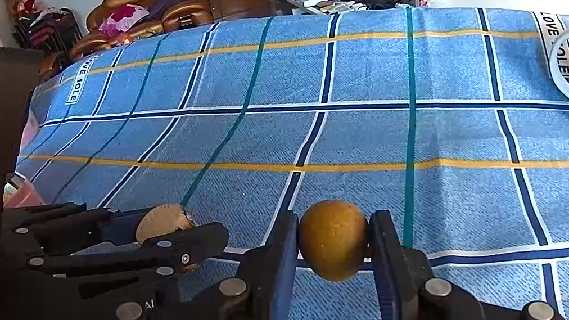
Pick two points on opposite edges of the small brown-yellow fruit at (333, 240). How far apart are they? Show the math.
True size: about 2.8 cm
Edge pixels: (333, 199), (333, 281)
Size in pixels = 281 - 199 = 82 px
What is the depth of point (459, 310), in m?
0.07
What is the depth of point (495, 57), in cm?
29.3
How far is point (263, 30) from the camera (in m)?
0.37
